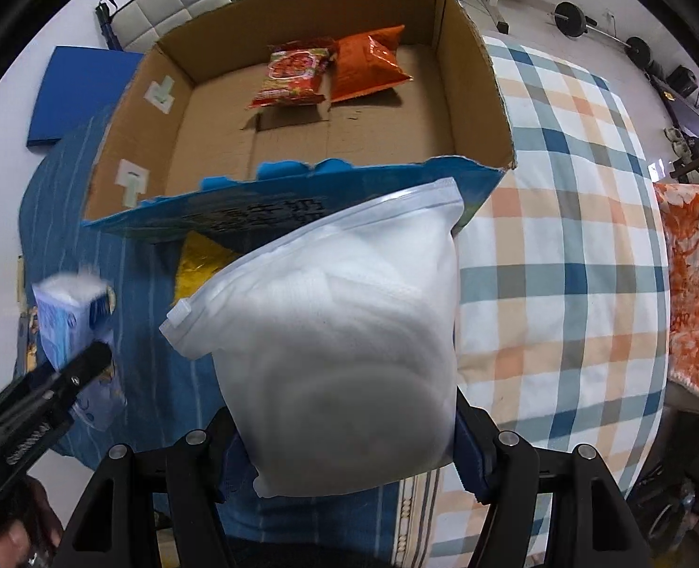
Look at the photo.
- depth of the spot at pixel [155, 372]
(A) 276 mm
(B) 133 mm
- A
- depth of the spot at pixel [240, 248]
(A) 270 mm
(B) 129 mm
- A
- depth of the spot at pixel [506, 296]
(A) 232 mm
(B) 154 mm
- A
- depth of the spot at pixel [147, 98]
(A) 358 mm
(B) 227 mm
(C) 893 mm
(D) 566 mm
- B
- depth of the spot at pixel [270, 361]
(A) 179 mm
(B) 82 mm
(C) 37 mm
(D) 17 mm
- B
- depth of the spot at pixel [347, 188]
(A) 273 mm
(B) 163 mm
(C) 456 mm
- B
